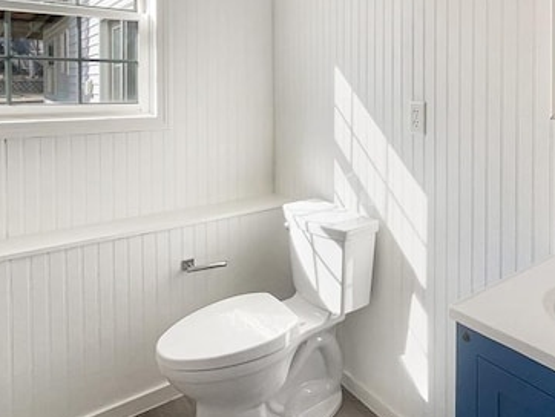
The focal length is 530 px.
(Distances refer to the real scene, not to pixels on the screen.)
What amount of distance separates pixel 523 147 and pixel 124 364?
5.80 ft

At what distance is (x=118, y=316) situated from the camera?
7.45ft

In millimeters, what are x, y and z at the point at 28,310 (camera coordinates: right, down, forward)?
(-872, 358, 2086)

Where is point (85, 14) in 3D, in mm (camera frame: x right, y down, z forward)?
(-793, -818, 2347)

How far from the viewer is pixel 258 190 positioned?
2814 mm

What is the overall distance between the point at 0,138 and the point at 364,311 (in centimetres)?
155

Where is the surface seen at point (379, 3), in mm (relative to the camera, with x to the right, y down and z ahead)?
(395, -792, 1993)

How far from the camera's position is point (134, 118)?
94.6 inches

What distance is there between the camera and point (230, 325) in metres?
2.00

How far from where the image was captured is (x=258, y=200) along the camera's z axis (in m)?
2.75

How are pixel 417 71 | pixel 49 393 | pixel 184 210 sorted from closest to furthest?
pixel 417 71
pixel 49 393
pixel 184 210

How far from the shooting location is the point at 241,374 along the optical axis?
1834 millimetres

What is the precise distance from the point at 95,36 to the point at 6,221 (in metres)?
0.86

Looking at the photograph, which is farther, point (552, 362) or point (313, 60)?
point (313, 60)

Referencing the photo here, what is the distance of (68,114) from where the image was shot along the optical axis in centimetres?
236

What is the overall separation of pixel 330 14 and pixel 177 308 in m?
1.44

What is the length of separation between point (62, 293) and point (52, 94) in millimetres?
818

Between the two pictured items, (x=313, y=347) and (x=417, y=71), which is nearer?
(x=417, y=71)

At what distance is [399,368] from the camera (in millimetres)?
2084

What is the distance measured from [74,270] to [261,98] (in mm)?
1198

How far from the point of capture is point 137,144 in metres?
2.44

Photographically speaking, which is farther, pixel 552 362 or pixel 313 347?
pixel 313 347

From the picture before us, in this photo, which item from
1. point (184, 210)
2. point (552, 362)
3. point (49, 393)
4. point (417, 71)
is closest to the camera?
point (552, 362)
